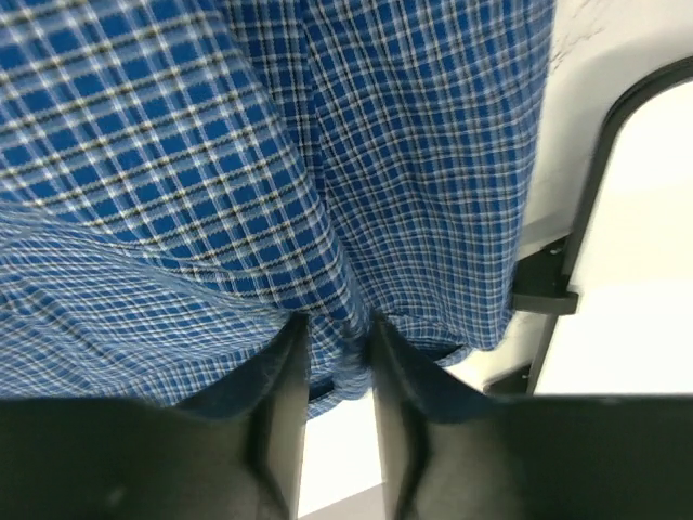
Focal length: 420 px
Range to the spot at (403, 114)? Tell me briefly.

It's about 14 centimeters away.

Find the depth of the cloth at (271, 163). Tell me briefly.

Looks like 11 centimeters.

